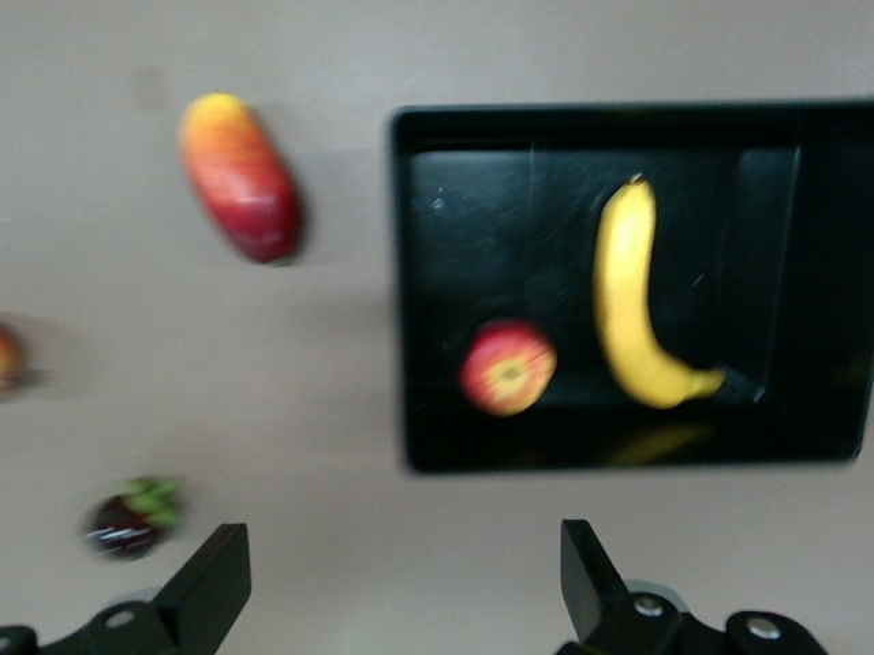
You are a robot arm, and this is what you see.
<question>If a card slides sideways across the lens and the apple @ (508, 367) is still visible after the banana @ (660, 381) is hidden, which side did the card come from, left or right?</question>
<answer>Right.</answer>
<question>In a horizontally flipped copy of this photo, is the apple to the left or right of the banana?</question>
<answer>Right.</answer>
